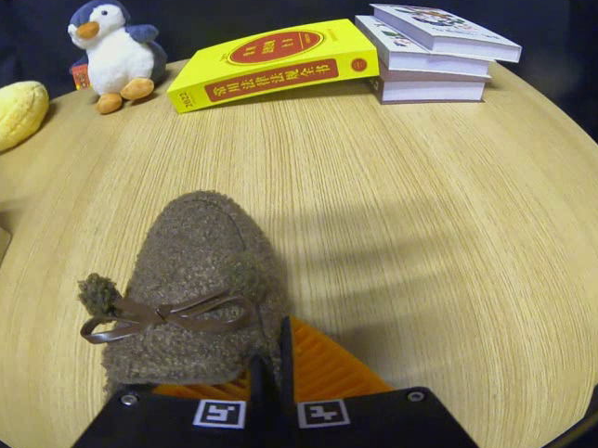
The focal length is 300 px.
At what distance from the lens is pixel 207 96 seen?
1.089 ft

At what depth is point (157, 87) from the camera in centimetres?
41.5

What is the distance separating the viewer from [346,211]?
24.1 centimetres

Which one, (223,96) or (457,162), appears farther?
(223,96)

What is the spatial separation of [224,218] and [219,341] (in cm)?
8.0

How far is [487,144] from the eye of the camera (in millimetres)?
285

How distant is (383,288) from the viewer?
198 millimetres

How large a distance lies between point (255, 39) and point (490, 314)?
1.624 feet

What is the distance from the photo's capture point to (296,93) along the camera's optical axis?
355mm

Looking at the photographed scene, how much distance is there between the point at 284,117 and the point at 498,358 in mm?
334

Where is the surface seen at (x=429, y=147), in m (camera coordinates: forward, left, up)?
(0.283, -0.135, 0.086)

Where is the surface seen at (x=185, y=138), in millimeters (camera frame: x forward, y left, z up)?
(314, 128, 109)

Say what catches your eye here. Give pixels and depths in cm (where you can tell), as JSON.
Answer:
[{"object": "yellow book", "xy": [275, 64], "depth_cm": 30.1}, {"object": "fuzzy brown slipper", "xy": [197, 288], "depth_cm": 13.2}, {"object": "plush penguin", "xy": [115, 55], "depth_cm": 32.7}, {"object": "wooden table", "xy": [461, 224], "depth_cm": 22.6}, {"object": "brown bow", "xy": [162, 314], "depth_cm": 11.8}, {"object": "yellow bun-shaped toy", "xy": [11, 115]}]

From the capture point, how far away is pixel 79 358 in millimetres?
167

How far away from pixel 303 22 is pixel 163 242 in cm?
58.3

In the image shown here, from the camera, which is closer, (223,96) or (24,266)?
(24,266)

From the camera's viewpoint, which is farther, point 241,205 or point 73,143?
point 73,143

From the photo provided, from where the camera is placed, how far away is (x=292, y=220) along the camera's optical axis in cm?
23.9
